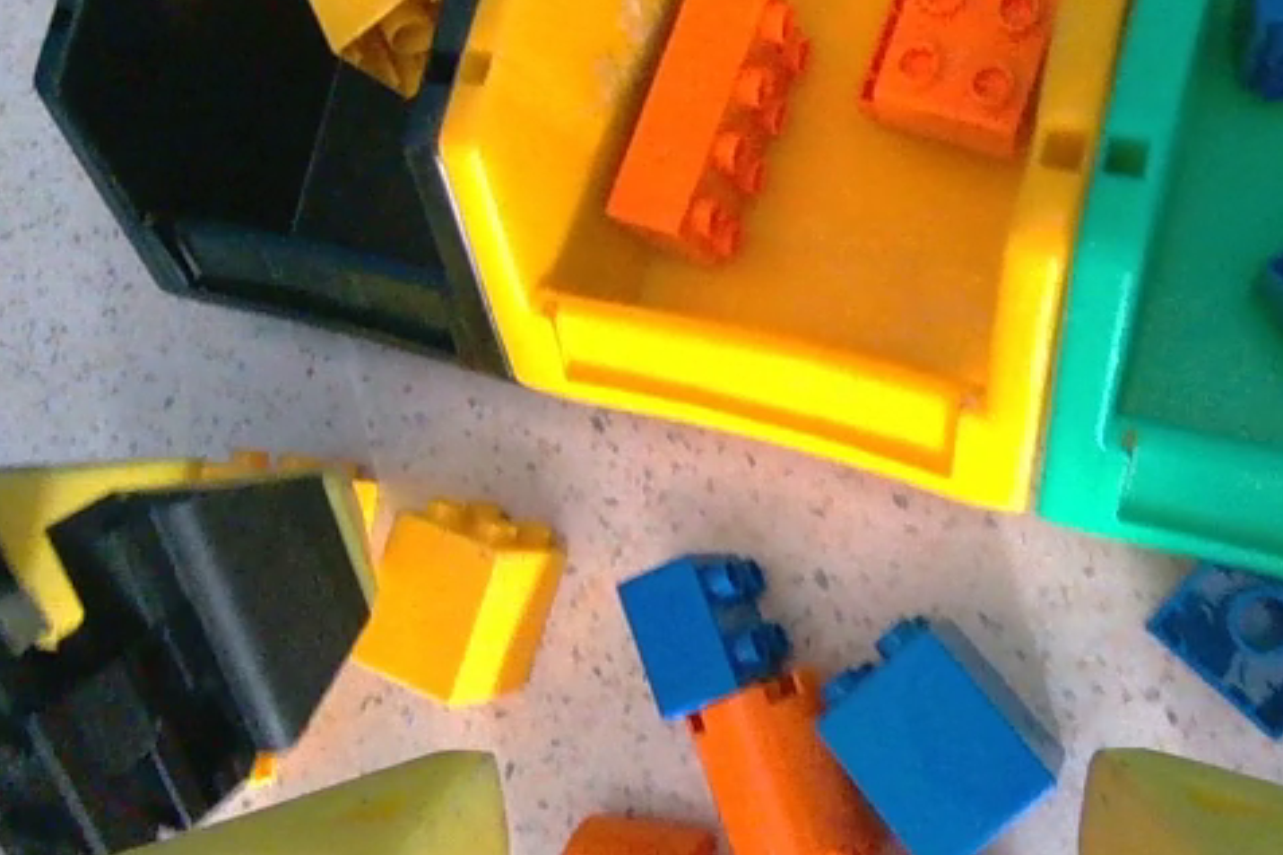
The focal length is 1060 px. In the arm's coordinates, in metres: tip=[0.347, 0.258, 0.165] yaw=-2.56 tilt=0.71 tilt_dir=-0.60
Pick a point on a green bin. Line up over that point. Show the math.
Green bin: pixel (1176, 498)
Going straight down, the gripper lands at: (979, 698)
Offset right in the picture: about 0.038 m
Offset up in the picture: about 0.036 m
Picture right, in the arm's axes = (cos(yaw), sin(yaw)) = (cos(-2.56), sin(-2.56)) = (-0.836, -0.549)
Picture up, in the arm's axes = (-sin(yaw), cos(yaw)) = (0.549, -0.836)
Move = offset right * picture right + offset up * picture up = 0.038 * (-0.836, -0.549) + 0.036 * (0.549, -0.836) = (-0.012, -0.051) m
New position = tip + move = (0.347, 0.258) + (-0.012, -0.051) = (0.335, 0.207) m
Length of the move = sqrt((-0.012)^2 + (-0.051)^2) = 0.052 m
Lined up to begin with (within 0.02 m)? 0.052 >= 0.02, so no
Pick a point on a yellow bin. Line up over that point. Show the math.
Yellow bin: pixel (746, 364)
Going straight down, the gripper lands at: (979, 698)
Offset right in the picture: about -0.043 m
Offset up in the picture: about 0.067 m
Picture right, in the arm's axes = (cos(yaw), sin(yaw)) = (cos(-2.56), sin(-2.56)) = (-0.836, -0.549)
Picture up, in the arm's axes = (-sin(yaw), cos(yaw)) = (0.549, -0.836)
Move = offset right * picture right + offset up * picture up = -0.043 * (-0.836, -0.549) + 0.067 * (0.549, -0.836) = (0.073, -0.032) m
New position = tip + move = (0.347, 0.258) + (0.073, -0.032) = (0.420, 0.226) m
Length of the move = sqrt(0.073^2 + (-0.032)^2) = 0.080 m
Lined up to begin with (within 0.02 m)? 0.080 >= 0.02, so no
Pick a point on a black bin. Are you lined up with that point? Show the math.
Black bin: pixel (291, 267)
Going straight down, the gripper lands at: (979, 698)
Offset right in the picture: about -0.165 m
Offset up in the picture: about 0.102 m
Picture right, in the arm's axes = (cos(yaw), sin(yaw)) = (cos(-2.56), sin(-2.56)) = (-0.836, -0.549)
Picture up, in the arm's axes = (-sin(yaw), cos(yaw)) = (0.549, -0.836)
Move = offset right * picture right + offset up * picture up = -0.165 * (-0.836, -0.549) + 0.102 * (0.549, -0.836) = (0.194, 0.005) m
New position = tip + move = (0.347, 0.258) + (0.194, 0.005) = (0.541, 0.263) m
Length of the move = sqrt(0.194^2 + 0.005^2) = 0.194 m
Lined up (within 0.02 m)? 0.194 >= 0.02, so no
